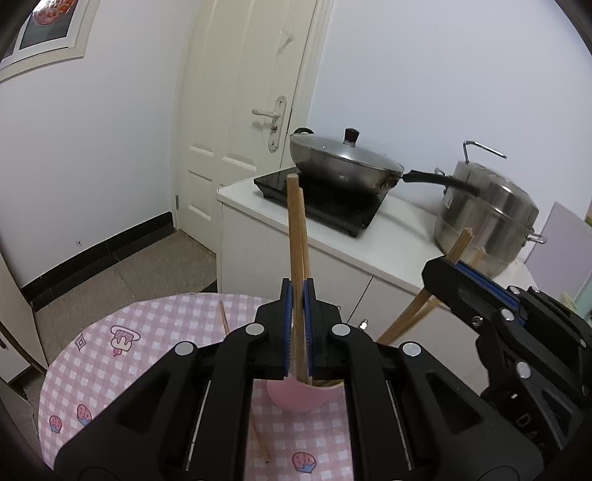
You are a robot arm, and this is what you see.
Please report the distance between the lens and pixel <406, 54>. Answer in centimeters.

Approximately 56.5 cm.

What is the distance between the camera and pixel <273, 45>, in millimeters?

Maybe 769 mm.

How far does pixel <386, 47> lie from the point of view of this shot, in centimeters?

Its depth is about 58.5 cm.

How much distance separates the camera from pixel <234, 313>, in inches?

Roughly 12.9 in from the viewpoint.

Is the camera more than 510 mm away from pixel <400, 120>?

Yep.

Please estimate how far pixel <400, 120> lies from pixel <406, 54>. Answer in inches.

Close to 10.4 in.

